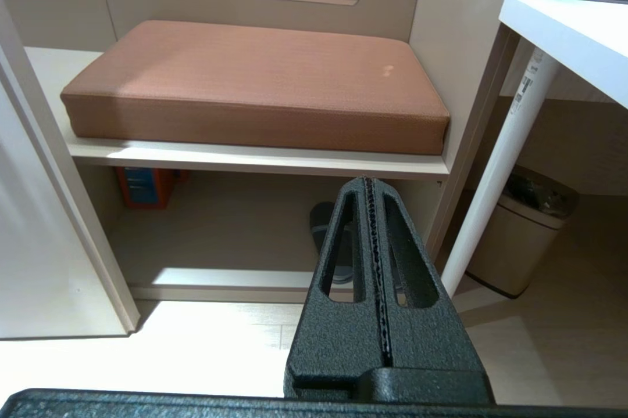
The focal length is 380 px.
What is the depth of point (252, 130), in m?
0.67
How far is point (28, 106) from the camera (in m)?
0.49
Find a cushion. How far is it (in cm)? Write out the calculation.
Location: (254, 81)
Edge pixels: (75, 76), (438, 95)
Apparent span = √((438 − 75)² + (95 − 76)²) = 363 px
Physical span ≈ 65.0 cm
Distance = focal length × physical span ÷ apparent span = 380 × 65.0 ÷ 363 = 68.0 cm
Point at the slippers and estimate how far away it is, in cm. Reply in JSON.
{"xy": [320, 219], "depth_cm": 101.7}
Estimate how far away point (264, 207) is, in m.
1.08
